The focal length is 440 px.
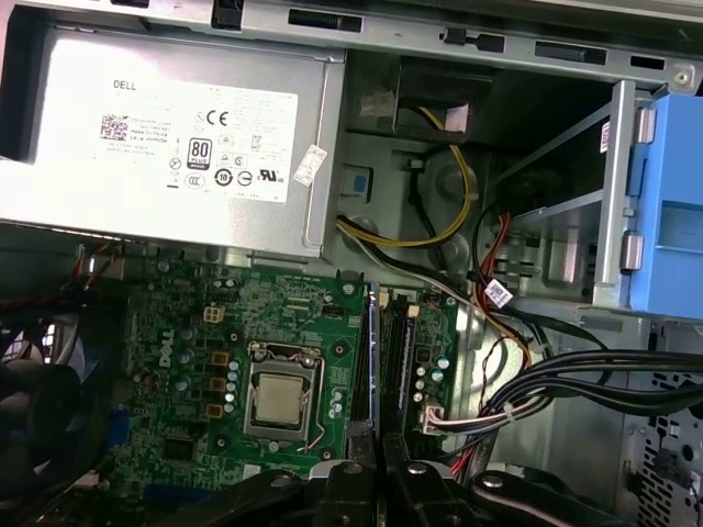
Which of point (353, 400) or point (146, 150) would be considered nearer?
point (146, 150)

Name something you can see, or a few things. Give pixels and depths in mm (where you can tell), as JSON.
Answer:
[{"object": "power supply", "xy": [165, 143], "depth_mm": 167}, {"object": "blue drive cage", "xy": [671, 209], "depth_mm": 160}, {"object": "processor socket", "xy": [281, 394], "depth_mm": 300}, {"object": "ram", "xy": [375, 361]}]

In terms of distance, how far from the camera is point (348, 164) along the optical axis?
1.048 ft

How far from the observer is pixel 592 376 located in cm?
24.5

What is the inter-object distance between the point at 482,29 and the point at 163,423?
0.997ft

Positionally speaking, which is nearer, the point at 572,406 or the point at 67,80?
the point at 67,80

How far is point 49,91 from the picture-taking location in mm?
167

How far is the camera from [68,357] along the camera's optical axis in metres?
0.22

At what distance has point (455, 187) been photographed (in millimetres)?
319

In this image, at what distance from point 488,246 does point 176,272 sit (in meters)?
0.22

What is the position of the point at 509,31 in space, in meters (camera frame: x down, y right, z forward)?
(-0.087, 0.059, 0.158)

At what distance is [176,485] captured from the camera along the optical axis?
303 mm

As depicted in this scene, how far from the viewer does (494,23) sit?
15.8cm

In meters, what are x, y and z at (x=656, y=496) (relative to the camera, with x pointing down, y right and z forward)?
(0.159, 0.214, 0.300)

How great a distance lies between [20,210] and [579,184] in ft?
0.76

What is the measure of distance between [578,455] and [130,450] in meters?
0.33

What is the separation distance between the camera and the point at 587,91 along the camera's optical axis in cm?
17.7
